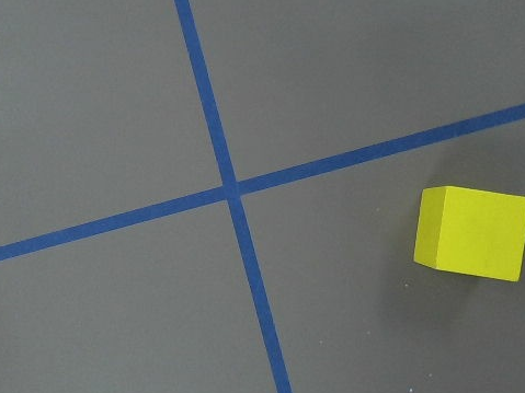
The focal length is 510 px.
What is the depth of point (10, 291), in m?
0.374
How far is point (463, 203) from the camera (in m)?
0.303
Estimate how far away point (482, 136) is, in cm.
35.1
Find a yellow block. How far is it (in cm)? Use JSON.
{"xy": [472, 232], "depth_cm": 30.2}
